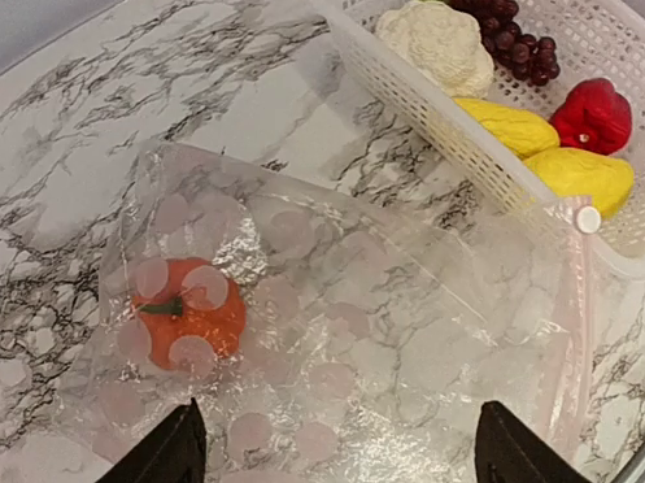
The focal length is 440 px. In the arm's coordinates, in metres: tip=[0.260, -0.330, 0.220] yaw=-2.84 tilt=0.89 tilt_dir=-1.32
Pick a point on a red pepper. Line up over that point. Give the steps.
Red pepper: pixel (593, 121)
Going straight down, the gripper lands at: (326, 411)
Offset right in the image ≈ 0.228 m
Offset up in the image ≈ 0.209 m
Image right, in the arm's axes = (cos(yaw), sin(yaw)) = (cos(-2.84), sin(-2.84)) = (-0.955, -0.297)
Image up, in the arm's axes = (-sin(yaw), cos(yaw)) = (0.297, -0.955)
Move = offset right × image right + offset up × image up = 0.228 × (-0.955, -0.297) + 0.209 × (0.297, -0.955) = (-0.156, -0.267) m
Goal = tip + move = (0.260, -0.330) + (-0.156, -0.267) = (0.104, -0.597) m
Distance to move = √((-0.156)² + (-0.267)²) = 0.309 m
Lined up before moving (within 0.02 m)? 0.309 ≥ 0.02, so no
